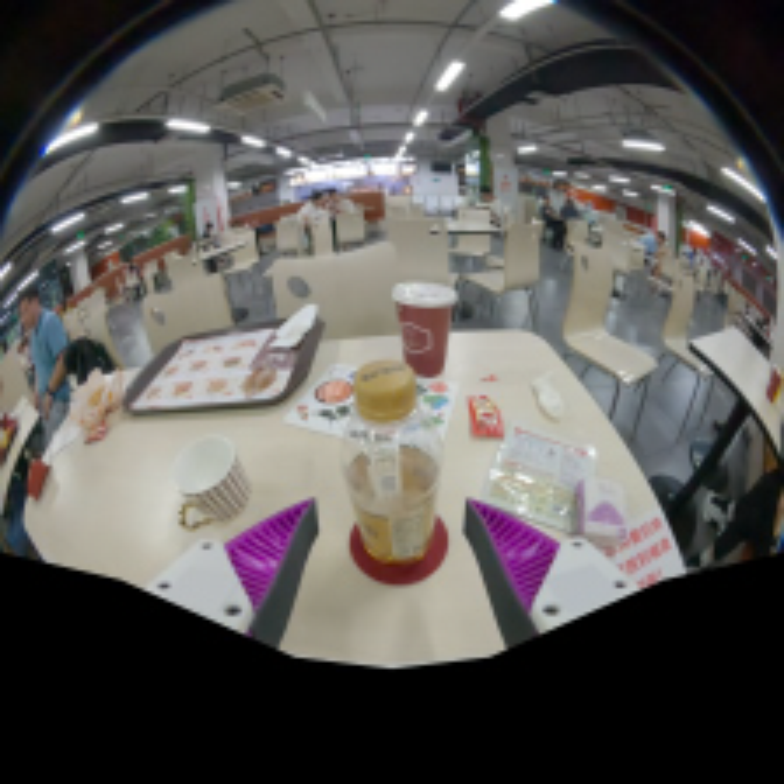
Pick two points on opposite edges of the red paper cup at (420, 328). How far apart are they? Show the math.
True span ~ 6.7 cm
Edge pixels: (399, 325), (447, 332)
Apparent span = sqrt((447 - 399)**2 + (332 - 325)**2) = 49 px
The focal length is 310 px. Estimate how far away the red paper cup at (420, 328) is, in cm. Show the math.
Distance = focal length * true span / apparent span = 310 * 6.7 / 49 = 42.4 cm
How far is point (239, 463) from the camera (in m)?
0.281
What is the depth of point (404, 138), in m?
5.303
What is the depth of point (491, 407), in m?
0.397
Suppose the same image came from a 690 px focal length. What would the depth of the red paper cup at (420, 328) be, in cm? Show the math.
Distance = focal length * true span / apparent span = 690 * 6.7 / 49 = 94.3 cm
